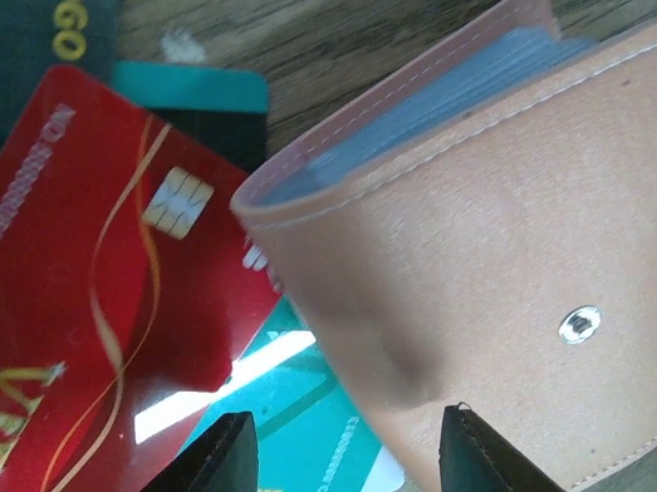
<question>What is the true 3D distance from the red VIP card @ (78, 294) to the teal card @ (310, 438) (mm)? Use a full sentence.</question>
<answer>Measured in 3D, the distance from the red VIP card @ (78, 294) to the teal card @ (310, 438) is 64 millimeters.</answer>
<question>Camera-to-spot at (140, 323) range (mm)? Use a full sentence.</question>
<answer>As far as I can tell, the spot at (140, 323) is 95 millimeters from the camera.</answer>
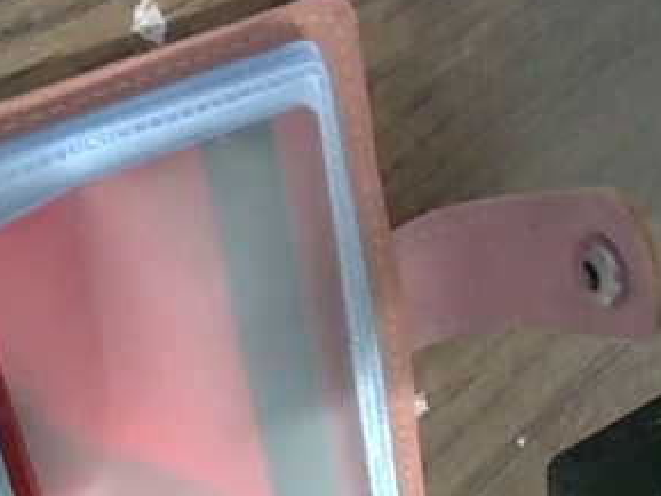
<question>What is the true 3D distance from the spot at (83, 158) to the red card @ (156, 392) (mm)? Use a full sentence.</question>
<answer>Measured in 3D, the distance from the spot at (83, 158) to the red card @ (156, 392) is 31 millimeters.</answer>
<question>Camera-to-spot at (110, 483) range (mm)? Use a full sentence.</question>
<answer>As far as I can tell, the spot at (110, 483) is 108 millimeters from the camera.</answer>
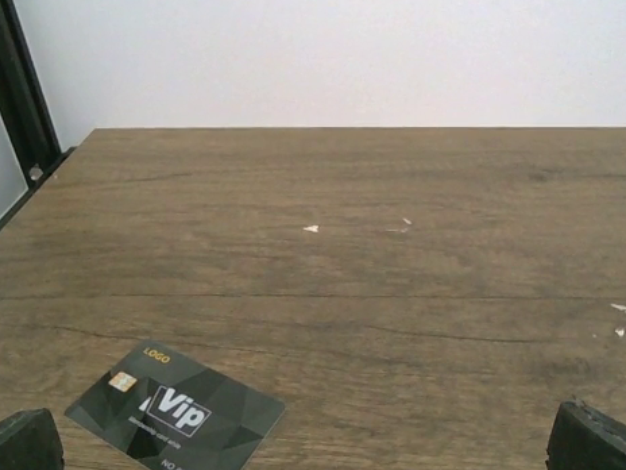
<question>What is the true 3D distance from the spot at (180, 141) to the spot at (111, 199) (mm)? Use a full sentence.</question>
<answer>Measured in 3D, the distance from the spot at (180, 141) to the spot at (111, 199) is 106 millimeters.</answer>
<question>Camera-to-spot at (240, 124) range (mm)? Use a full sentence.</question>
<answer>As far as I can tell, the spot at (240, 124) is 494 millimeters from the camera.</answer>
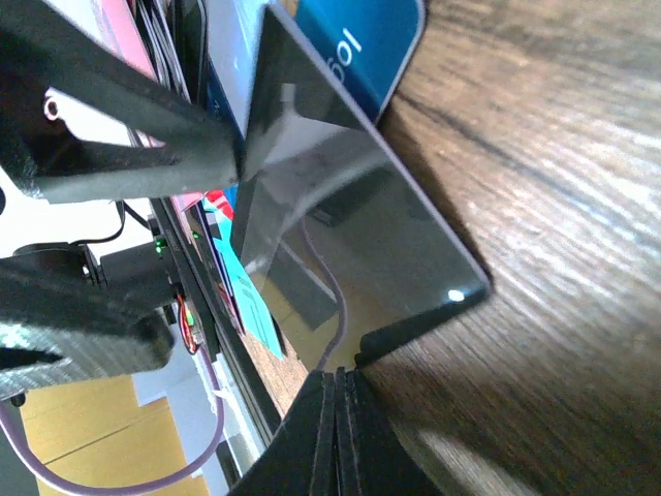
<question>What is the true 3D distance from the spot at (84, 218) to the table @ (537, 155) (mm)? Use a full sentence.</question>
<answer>Measured in 3D, the distance from the spot at (84, 218) to the table @ (537, 155) is 717 millimeters.</answer>
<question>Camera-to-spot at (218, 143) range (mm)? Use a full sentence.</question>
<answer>As far as I can tell, the spot at (218, 143) is 92 millimeters from the camera.</answer>
